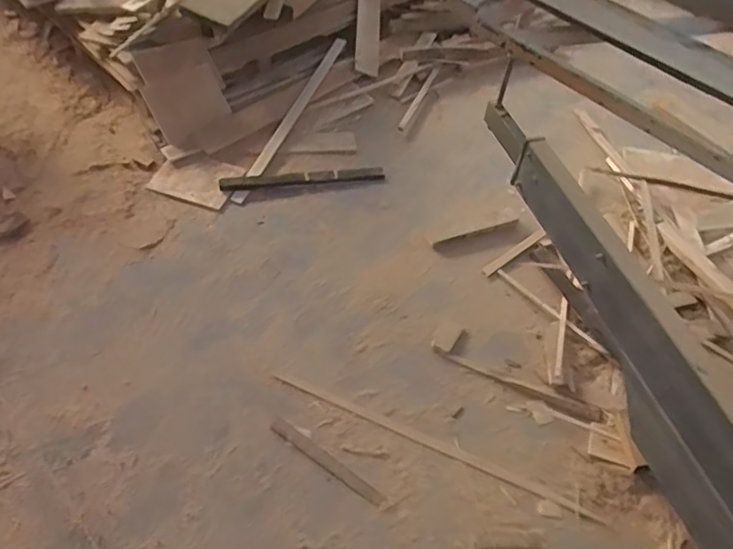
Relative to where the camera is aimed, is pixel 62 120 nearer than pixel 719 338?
No

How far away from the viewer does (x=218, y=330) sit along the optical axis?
1.78 metres

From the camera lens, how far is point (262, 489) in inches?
59.77

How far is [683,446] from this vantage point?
1.42 meters

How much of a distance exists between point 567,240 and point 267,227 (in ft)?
3.19

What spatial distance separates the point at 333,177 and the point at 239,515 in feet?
3.93

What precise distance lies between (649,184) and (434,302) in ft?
3.60

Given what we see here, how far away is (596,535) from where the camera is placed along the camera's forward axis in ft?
4.92

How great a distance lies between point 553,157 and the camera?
5.821 ft

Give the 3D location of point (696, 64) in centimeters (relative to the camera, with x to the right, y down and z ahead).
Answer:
(81.5, -52.0, 146.5)

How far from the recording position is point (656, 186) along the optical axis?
7.739ft

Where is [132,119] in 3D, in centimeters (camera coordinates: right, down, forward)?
(-92.9, -61.3, 235.1)

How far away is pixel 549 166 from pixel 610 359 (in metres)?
0.63

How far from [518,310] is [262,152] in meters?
1.11

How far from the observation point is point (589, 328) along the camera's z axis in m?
1.86

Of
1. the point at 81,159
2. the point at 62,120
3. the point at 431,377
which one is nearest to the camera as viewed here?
the point at 431,377

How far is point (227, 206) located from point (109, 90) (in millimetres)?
925

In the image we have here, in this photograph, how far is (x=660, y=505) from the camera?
1551mm

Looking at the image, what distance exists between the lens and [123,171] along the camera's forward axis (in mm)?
2117

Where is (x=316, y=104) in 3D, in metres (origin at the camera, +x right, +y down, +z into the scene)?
(-0.207, -0.703, 2.456)

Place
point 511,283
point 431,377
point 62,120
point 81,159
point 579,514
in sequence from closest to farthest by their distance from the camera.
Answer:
point 579,514
point 431,377
point 511,283
point 81,159
point 62,120

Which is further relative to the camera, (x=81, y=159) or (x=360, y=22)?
(x=360, y=22)

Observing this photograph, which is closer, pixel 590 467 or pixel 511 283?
pixel 590 467
